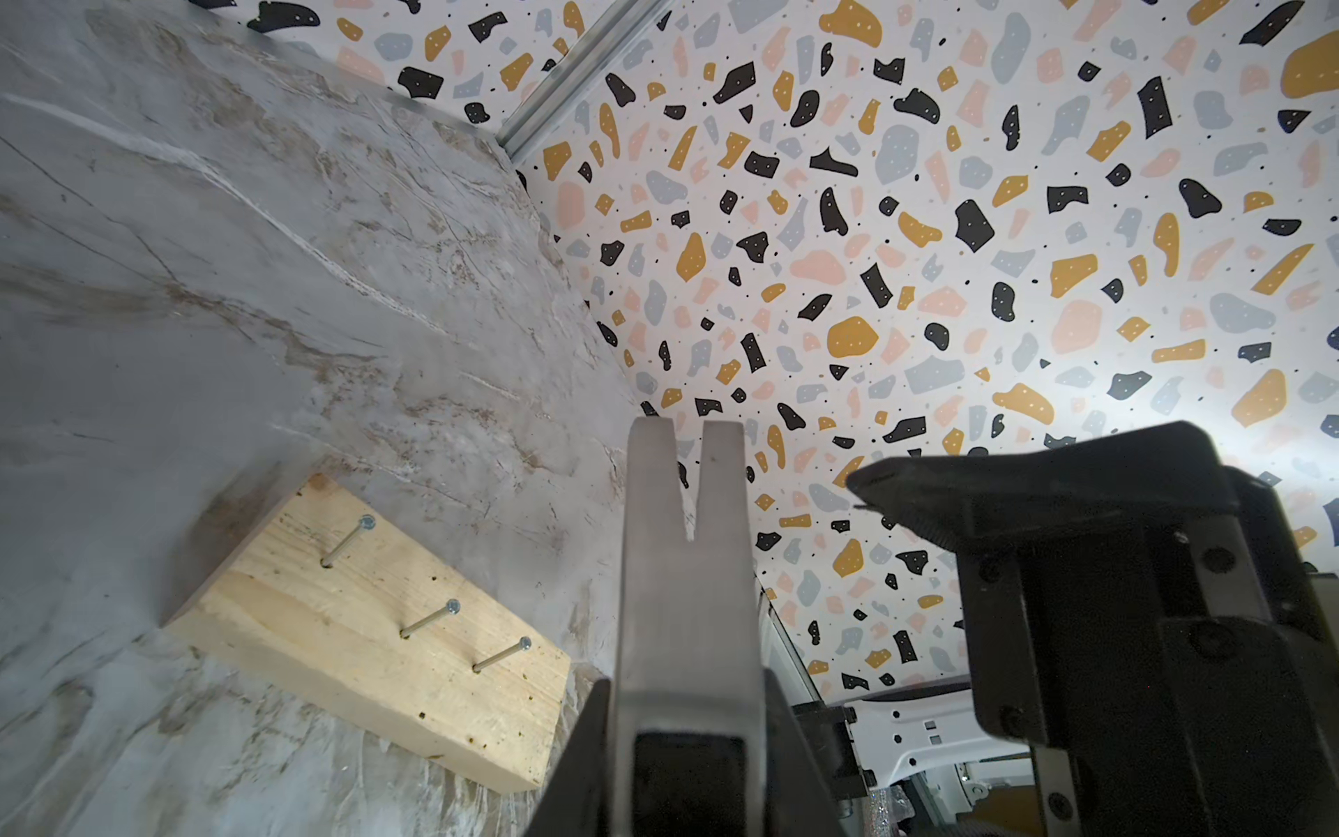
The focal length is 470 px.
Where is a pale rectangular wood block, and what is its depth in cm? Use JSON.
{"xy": [326, 637], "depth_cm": 21.9}
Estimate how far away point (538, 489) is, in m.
0.439
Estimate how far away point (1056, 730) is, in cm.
13.2
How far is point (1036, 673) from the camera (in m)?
0.135
